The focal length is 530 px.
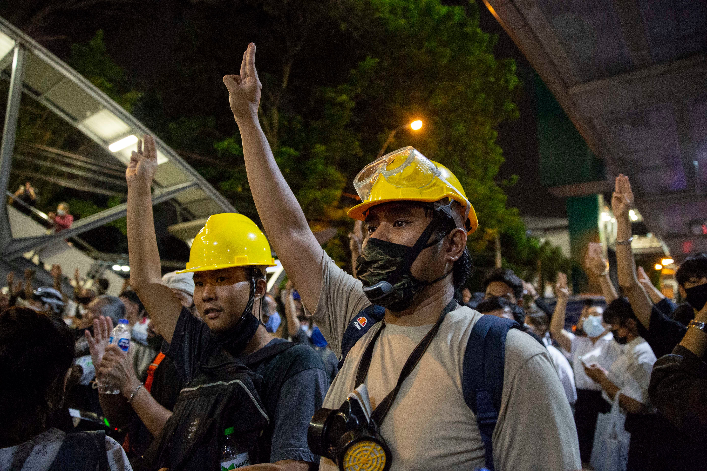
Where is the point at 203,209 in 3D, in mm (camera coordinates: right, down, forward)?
(-3959, -676, 14000)

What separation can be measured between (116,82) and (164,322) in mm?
21764

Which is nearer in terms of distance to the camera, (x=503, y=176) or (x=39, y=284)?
(x=39, y=284)

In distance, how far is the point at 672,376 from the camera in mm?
2578

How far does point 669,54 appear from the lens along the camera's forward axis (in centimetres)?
988

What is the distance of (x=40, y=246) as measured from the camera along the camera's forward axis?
11.4 metres

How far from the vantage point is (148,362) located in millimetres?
5266

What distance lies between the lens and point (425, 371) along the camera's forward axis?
1719 millimetres

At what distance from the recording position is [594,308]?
9398 mm

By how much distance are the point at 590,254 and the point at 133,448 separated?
14.4ft

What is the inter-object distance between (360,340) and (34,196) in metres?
14.7

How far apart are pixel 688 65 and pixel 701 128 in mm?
3173

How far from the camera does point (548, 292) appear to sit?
55.4 m

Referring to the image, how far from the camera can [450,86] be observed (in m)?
22.2

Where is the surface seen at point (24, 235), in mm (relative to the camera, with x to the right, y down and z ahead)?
(-8340, 2, 13414)

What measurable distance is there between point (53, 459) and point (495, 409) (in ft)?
5.15

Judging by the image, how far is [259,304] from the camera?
295 centimetres

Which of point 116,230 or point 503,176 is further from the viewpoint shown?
point 503,176

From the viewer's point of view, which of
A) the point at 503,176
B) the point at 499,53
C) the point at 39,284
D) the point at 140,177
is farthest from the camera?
the point at 503,176

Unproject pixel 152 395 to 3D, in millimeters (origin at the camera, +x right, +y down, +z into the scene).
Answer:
(-1313, 1047, 3461)

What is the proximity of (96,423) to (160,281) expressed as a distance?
1651 mm

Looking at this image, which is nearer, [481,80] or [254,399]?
[254,399]

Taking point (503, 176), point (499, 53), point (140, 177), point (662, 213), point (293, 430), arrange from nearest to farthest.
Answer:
point (293, 430)
point (140, 177)
point (662, 213)
point (499, 53)
point (503, 176)
